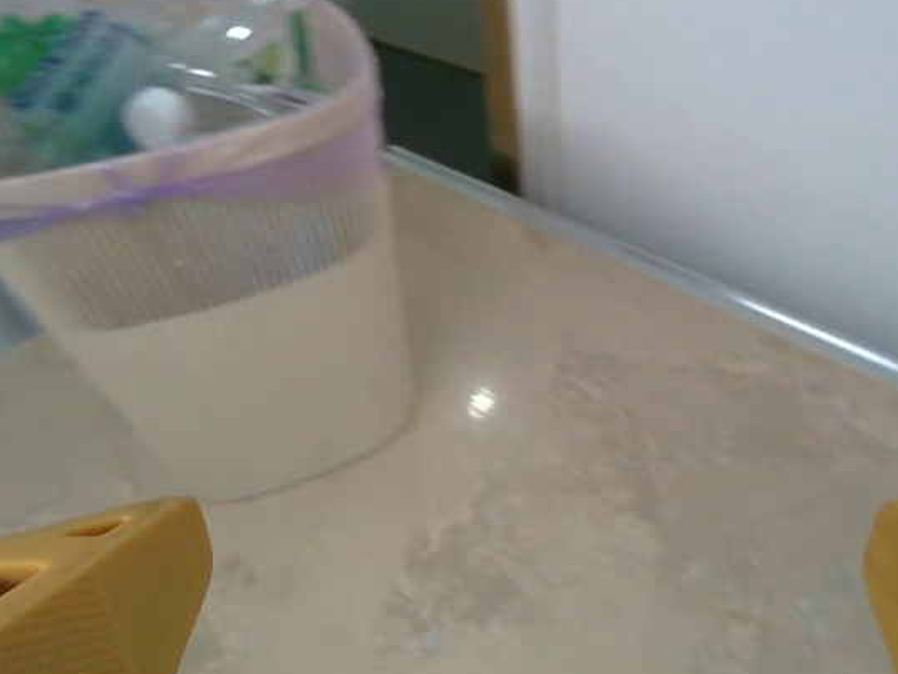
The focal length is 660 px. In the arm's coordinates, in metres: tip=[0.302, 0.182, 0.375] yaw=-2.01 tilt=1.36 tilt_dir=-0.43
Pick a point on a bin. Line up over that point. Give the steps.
Bin: at (211, 275)
Going straight down, the gripper lands: below the image
Offset right in the image ~ -0.187 m
Offset up in the image ~ 0.241 m
Image right, in the arm's axes = (cos(yaw), sin(yaw)) = (cos(-2.01), sin(-2.01)) = (-0.425, -0.905)
Image up, in the arm's axes = (-sin(yaw), cos(yaw)) = (0.905, -0.425)
Move = offset right * image right + offset up * image up = -0.187 * (-0.425, -0.905) + 0.241 * (0.905, -0.425) = (0.298, 0.067) m
New position = tip + move = (0.302, 0.182) + (0.298, 0.067) = (0.600, 0.249) m
Distance to move = sqrt(0.298**2 + 0.067**2) = 0.305 m
Already lined up (within 0.02 m)? 0.305 >= 0.02, so no
